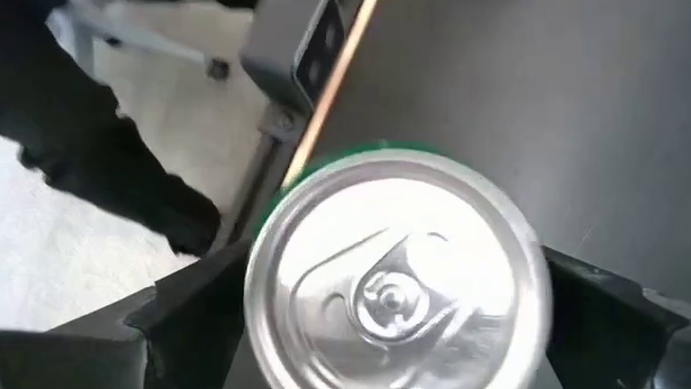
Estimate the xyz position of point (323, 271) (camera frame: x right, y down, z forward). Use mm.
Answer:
(-5, 16, 78)

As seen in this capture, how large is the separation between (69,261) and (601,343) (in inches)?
39.05

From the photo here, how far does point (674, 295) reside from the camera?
0.173 meters

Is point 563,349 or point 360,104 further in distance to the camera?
point 360,104

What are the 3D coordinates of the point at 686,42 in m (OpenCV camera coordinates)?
(0.173, -0.077, 0.183)

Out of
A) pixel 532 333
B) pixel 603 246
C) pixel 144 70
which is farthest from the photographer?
pixel 144 70

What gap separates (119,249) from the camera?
79.6 cm

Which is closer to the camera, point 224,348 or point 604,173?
point 224,348

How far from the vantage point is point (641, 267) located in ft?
0.576

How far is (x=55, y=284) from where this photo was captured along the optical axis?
80.5cm

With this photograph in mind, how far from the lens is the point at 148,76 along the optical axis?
747 mm

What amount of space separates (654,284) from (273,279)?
0.192 metres

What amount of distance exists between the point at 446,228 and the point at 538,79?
151mm

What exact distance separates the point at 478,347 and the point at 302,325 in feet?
0.117

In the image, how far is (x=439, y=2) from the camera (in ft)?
0.644

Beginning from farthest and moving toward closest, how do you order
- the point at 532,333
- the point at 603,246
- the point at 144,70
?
the point at 144,70, the point at 603,246, the point at 532,333

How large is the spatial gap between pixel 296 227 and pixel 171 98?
30.47 inches

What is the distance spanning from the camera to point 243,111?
73.2 cm

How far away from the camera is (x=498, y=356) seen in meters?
0.072

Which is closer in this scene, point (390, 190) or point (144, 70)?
point (390, 190)

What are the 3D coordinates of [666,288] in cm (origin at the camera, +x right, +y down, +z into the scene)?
(15.4, 4.5, 17.4)

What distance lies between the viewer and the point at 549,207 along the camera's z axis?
0.596 feet

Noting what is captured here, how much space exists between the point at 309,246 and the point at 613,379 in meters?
0.065
